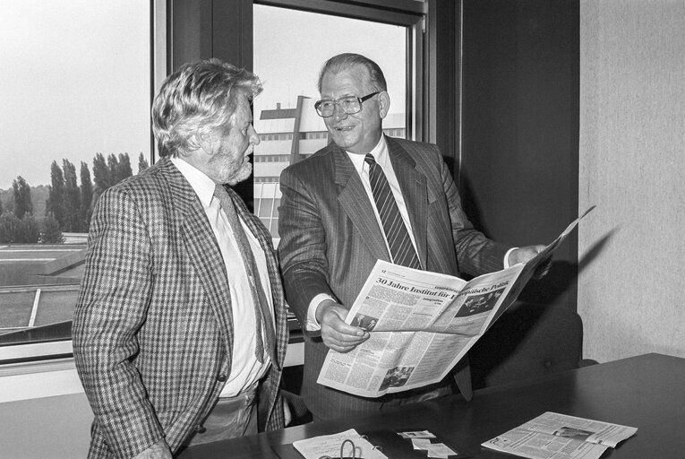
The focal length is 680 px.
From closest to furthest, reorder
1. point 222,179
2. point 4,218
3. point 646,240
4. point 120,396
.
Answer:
point 120,396 < point 222,179 < point 4,218 < point 646,240

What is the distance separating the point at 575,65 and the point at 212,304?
8.52 ft

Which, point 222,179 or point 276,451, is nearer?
point 276,451

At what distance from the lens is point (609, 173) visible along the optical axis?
334 centimetres

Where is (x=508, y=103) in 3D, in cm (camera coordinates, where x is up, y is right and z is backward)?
(66, 88, -358)

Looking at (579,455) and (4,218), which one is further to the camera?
(4,218)

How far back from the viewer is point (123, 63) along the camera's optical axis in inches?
111

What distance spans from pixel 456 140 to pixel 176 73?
7.02 ft

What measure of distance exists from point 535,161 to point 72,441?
2.56 m

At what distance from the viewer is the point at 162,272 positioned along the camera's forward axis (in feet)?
5.23

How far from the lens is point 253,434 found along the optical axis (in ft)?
5.75

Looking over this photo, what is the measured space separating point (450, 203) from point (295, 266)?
62 centimetres

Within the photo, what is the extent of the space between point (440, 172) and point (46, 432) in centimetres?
180

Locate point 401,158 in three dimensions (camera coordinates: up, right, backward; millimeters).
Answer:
(236, 196, -2250)

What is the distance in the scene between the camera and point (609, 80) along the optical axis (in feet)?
10.9

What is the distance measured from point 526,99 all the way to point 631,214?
0.81 m

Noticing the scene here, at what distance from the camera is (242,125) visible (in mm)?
1850

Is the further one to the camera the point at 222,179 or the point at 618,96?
the point at 618,96

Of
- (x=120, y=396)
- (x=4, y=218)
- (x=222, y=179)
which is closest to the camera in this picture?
(x=120, y=396)

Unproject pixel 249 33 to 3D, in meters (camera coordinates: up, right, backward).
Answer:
(0.86, -0.41, -2.96)

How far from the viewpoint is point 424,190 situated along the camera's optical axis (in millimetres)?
2195

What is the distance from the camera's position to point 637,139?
318 cm

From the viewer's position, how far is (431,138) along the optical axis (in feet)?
11.9
